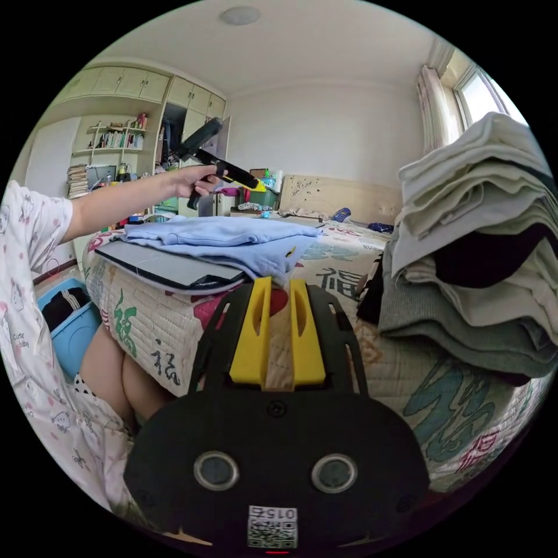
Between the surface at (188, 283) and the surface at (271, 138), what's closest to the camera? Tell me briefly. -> The surface at (188, 283), by the look of it.
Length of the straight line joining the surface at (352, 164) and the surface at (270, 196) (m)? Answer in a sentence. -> My estimate is 1.52 m.
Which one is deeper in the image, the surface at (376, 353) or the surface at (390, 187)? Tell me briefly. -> The surface at (390, 187), I'd say.
